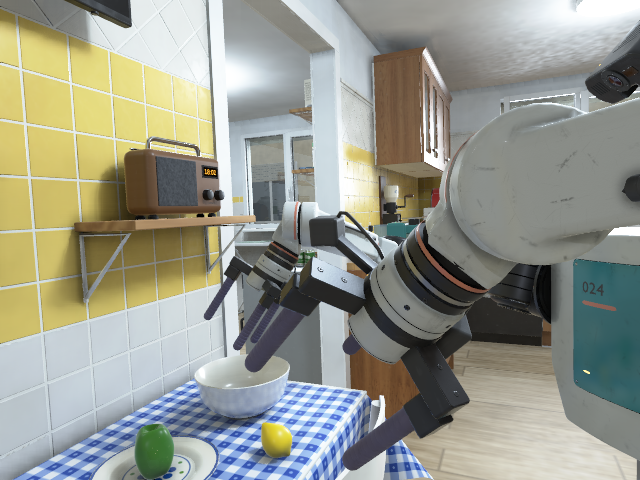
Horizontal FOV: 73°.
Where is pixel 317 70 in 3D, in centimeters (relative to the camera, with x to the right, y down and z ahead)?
(-1.3, -90.7, 231.6)

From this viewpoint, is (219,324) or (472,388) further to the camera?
(472,388)

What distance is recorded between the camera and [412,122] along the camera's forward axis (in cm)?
280.8

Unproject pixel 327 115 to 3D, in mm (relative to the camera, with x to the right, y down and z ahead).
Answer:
(40, -665, 2313)

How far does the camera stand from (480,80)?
391.4cm

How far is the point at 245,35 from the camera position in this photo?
8.977 feet

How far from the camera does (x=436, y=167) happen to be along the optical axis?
129.37 inches

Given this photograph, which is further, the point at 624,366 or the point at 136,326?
the point at 136,326

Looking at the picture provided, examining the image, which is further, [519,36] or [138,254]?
[519,36]

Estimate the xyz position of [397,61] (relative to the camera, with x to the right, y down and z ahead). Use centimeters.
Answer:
(50.4, -116.1, 281.6)

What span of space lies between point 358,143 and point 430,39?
0.949 metres

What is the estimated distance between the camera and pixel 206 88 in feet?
4.289

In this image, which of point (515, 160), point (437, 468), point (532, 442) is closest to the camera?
point (515, 160)

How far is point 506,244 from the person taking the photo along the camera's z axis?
0.231m

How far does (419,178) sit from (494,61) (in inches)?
52.55

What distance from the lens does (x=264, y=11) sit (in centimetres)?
181.9

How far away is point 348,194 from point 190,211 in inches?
59.72

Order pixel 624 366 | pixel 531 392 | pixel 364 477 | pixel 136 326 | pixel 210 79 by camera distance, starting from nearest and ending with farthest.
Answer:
pixel 624 366 → pixel 364 477 → pixel 136 326 → pixel 210 79 → pixel 531 392

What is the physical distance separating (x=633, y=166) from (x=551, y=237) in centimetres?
4.8

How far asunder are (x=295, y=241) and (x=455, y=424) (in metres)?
2.047

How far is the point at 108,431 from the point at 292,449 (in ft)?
1.364

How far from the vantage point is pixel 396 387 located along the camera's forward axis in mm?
2370

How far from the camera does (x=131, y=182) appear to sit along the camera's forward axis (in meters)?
0.947
